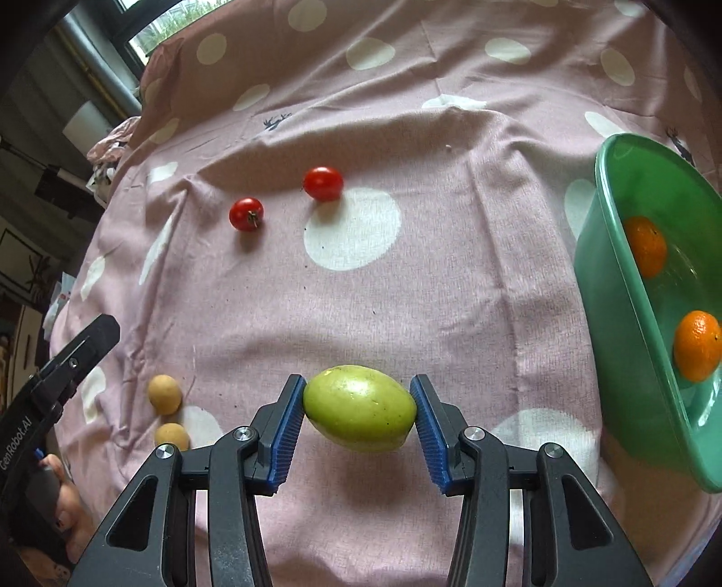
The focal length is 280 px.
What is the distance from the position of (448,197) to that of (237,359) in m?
0.172

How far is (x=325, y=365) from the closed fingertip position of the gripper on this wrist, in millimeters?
29

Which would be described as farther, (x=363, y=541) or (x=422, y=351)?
(x=422, y=351)

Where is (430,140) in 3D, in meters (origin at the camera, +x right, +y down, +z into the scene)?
(0.053, -0.126, 0.176)

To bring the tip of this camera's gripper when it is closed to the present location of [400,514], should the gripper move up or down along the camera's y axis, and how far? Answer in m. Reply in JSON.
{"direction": "down", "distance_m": 0.062}

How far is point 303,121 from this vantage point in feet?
0.697

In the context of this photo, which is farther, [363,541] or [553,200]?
[553,200]

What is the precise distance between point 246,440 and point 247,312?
11.7 cm

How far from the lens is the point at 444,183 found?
6.78 inches

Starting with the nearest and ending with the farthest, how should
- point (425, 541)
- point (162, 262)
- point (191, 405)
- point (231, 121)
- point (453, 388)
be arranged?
point (425, 541), point (453, 388), point (191, 405), point (162, 262), point (231, 121)

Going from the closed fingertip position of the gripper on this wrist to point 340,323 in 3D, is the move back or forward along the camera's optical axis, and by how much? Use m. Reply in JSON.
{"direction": "forward", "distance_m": 0.026}

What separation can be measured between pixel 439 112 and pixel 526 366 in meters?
0.186

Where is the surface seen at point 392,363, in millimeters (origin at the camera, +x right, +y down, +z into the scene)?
(17, 28, 141)

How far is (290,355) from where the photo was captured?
0.157 metres

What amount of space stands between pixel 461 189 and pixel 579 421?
150mm

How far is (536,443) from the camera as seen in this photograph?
92mm

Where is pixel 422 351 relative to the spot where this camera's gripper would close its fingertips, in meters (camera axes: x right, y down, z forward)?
(0.031, -0.015, 0.009)

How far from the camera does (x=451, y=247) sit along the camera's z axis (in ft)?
0.507

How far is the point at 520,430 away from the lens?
0.326ft

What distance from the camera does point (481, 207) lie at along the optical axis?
145mm

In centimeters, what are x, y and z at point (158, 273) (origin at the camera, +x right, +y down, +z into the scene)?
(-16.1, -2.9, 17.8)

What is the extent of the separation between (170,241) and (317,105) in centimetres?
18.8

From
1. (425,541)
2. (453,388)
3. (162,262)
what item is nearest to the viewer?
(425,541)

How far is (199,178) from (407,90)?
23.8 centimetres

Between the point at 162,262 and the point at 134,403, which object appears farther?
the point at 162,262

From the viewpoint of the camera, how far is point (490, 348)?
124mm

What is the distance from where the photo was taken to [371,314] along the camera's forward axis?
154mm
